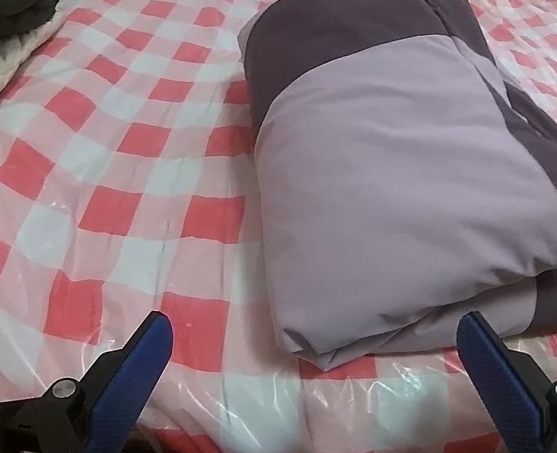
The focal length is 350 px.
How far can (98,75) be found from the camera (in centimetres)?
43.3

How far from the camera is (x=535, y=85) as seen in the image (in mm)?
504

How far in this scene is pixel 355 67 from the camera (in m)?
0.259

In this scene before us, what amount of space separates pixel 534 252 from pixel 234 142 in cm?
32.9

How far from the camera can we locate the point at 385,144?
0.737ft

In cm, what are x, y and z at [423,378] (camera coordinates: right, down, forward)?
(10.8, 11.7, 23.6)

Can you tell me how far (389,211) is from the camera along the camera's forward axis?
0.212 m

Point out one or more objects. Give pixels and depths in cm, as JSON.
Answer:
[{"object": "purple jacket", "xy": [405, 198], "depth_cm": 21.0}, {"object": "checkered bed", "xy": [85, 163], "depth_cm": 35.9}]

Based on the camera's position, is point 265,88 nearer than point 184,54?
Yes

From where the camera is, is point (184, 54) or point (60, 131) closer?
point (60, 131)

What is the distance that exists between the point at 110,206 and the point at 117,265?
75mm

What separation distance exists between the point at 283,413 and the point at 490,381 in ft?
0.603

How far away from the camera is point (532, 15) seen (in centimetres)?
68.1

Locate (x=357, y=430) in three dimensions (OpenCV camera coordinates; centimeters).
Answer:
(5.6, 15.2, 22.7)

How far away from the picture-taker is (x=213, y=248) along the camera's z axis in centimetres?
31.7

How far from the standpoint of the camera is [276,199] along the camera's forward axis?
261mm

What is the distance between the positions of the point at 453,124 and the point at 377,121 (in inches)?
2.17

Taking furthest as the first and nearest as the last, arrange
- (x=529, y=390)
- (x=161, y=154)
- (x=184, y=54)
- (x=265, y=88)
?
(x=184, y=54)
(x=161, y=154)
(x=265, y=88)
(x=529, y=390)
